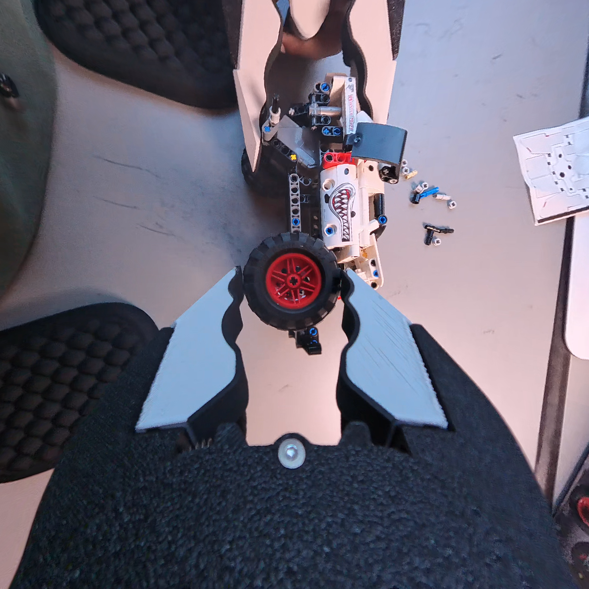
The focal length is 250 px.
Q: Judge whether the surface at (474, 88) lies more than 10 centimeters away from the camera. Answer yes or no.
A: yes
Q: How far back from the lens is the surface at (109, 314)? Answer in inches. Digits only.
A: 8.5
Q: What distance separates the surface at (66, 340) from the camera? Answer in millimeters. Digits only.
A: 210
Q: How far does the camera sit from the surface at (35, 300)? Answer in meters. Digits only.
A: 0.224
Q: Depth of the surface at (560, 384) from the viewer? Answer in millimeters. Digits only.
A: 298
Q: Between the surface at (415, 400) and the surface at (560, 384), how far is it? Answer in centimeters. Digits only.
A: 37.7
